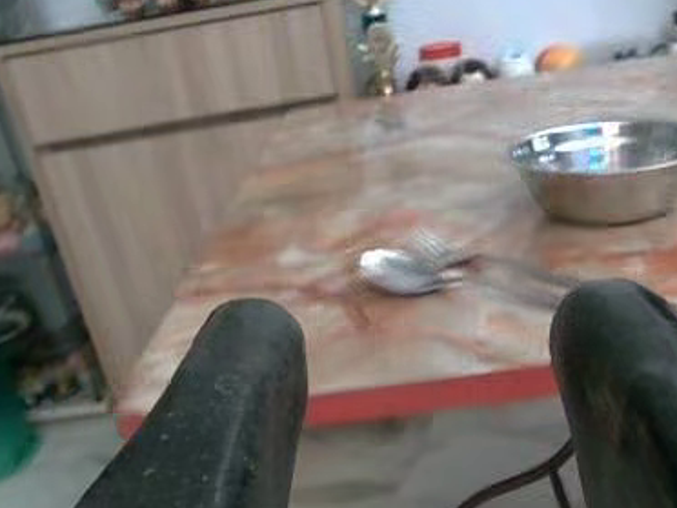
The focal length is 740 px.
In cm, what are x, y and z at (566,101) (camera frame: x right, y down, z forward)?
(28.0, -18.6, 89.9)

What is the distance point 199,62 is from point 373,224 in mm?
788

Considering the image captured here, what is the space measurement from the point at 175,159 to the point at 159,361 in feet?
3.130

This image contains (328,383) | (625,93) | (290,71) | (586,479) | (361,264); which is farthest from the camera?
(290,71)

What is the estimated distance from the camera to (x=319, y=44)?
125.1 cm

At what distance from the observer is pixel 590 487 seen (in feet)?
0.271

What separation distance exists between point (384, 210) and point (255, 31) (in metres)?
0.731

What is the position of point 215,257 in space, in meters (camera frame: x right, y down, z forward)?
(-0.094, 0.004, 0.581)

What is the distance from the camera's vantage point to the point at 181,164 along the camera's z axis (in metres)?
1.340

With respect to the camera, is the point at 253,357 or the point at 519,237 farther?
the point at 519,237

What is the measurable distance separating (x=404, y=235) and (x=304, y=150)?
0.352m

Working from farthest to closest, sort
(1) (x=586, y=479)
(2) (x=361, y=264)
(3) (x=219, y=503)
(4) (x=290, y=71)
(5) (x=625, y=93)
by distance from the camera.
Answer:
(4) (x=290, y=71) → (5) (x=625, y=93) → (2) (x=361, y=264) → (1) (x=586, y=479) → (3) (x=219, y=503)

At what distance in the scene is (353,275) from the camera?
493mm

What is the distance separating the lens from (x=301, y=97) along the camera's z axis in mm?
1287

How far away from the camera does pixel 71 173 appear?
4.435ft

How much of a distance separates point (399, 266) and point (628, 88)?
0.600 m

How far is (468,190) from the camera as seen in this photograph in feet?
2.046

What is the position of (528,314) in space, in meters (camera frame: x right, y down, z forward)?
(0.104, 0.033, 0.399)

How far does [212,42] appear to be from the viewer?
125.6 cm

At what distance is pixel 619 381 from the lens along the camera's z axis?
7.6cm

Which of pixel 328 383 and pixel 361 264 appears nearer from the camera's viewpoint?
pixel 328 383

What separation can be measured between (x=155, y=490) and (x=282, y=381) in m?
0.025

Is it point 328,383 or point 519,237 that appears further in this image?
point 519,237
